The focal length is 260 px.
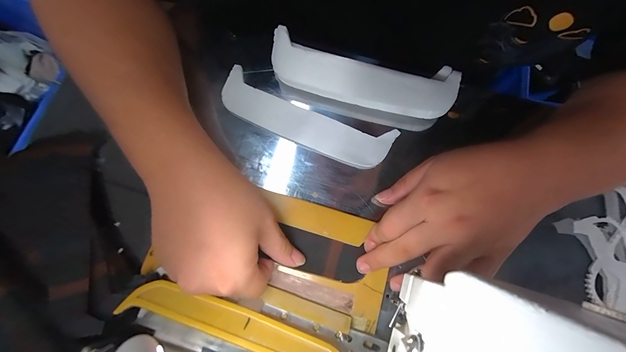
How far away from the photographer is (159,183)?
21.0cm

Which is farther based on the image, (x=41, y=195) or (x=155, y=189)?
(x=41, y=195)

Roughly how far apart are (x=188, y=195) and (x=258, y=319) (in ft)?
0.38

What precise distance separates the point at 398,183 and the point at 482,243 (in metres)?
0.08

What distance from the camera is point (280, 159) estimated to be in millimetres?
283

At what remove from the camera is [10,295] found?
0.23 metres

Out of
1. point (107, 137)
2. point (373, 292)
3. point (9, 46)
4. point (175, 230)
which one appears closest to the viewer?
point (175, 230)

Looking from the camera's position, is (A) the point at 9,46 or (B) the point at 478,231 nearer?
(B) the point at 478,231

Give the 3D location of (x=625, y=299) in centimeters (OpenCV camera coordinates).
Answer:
(29.4, 11.6, 24.9)

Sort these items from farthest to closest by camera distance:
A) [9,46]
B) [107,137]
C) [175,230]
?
1. [9,46]
2. [107,137]
3. [175,230]

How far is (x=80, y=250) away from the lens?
24.8cm

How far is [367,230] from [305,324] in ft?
0.33

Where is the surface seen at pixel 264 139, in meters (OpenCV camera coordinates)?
(-0.053, -0.040, 0.289)

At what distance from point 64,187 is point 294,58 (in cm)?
26.2

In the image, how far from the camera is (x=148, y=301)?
0.22 meters

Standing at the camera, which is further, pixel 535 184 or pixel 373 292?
pixel 373 292

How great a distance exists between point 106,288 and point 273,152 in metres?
0.19

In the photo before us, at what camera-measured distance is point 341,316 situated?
0.780 feet

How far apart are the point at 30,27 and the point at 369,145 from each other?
749 millimetres

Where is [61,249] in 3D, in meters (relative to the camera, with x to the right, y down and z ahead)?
(-0.233, 0.068, 0.245)

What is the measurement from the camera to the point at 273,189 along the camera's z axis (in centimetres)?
27.5

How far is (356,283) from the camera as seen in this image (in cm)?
25.1

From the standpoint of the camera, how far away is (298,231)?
26.1 centimetres
